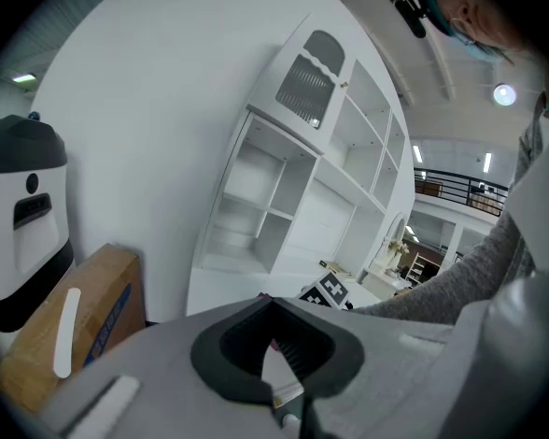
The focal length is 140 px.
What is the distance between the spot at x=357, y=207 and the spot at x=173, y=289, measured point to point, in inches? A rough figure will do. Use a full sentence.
Going straight from the spot at x=357, y=207 to the spot at x=173, y=289 covers 53 inches.
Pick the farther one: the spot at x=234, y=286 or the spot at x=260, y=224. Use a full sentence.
In terms of distance to the camera, between the spot at x=234, y=286 and the spot at x=260, y=224 the larger belongs to the spot at x=260, y=224.
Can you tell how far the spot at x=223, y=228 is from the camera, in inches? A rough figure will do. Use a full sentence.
In camera coordinates, the spot at x=223, y=228 has a depth of 25 inches.
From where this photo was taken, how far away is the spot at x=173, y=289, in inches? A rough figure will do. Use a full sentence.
In this image, the depth of the spot at x=173, y=289 is roughly 24 inches.
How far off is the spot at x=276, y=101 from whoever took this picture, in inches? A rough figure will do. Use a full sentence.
From the lens, the spot at x=276, y=101 is about 14 inches away.
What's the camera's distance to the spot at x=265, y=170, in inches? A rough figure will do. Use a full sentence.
From the viewpoint of this photo, the spot at x=265, y=170 is 26 inches away.
